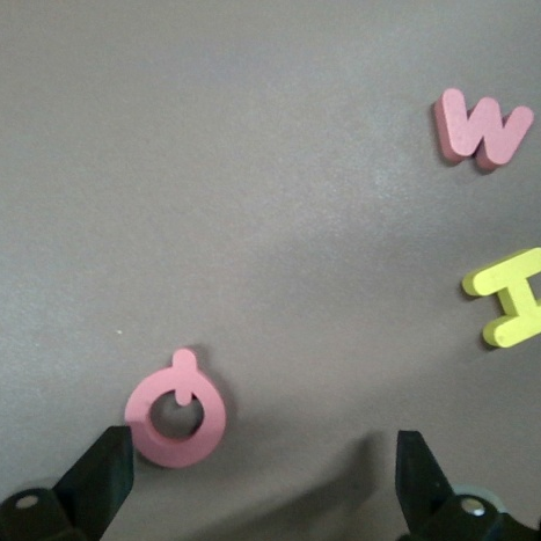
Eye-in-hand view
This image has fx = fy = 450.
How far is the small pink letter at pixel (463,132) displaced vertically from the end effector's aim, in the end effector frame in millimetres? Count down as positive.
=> -117
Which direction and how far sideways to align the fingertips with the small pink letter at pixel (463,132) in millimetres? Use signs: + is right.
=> 73
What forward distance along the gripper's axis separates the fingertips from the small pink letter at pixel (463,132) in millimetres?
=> 11
